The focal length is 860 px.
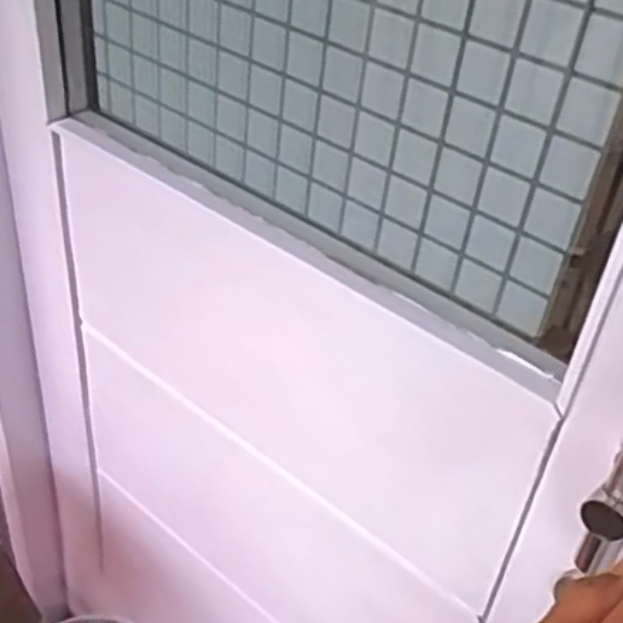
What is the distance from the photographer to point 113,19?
0.796m

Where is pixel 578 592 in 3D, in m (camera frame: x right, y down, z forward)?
(0.106, 0.112, 0.341)

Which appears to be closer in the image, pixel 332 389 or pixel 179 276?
pixel 332 389

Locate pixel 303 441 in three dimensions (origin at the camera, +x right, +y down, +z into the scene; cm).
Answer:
(-0.9, 14.3, 93.7)

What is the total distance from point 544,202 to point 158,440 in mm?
695

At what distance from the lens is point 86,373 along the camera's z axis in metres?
1.122

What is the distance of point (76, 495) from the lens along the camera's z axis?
1292 millimetres

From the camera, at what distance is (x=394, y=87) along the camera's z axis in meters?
0.617

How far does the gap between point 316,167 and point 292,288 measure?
13.9 centimetres

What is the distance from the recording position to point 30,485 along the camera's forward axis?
1331mm

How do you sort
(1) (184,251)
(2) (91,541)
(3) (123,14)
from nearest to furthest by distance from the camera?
1. (3) (123,14)
2. (1) (184,251)
3. (2) (91,541)

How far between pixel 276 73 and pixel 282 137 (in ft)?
0.166

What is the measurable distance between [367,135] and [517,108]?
4.81 inches

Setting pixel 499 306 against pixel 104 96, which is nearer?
pixel 499 306

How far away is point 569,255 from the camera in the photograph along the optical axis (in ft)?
1.890

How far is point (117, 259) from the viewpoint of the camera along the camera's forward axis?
99.9 cm

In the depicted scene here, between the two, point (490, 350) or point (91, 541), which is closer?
point (490, 350)

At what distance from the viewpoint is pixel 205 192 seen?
0.810 meters

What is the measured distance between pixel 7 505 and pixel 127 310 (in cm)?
51.2

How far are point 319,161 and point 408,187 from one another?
0.283 ft

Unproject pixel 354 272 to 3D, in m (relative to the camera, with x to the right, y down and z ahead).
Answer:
(0.036, -0.032, 0.724)

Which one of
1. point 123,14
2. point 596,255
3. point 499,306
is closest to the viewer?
point 596,255

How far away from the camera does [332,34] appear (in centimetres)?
63.7
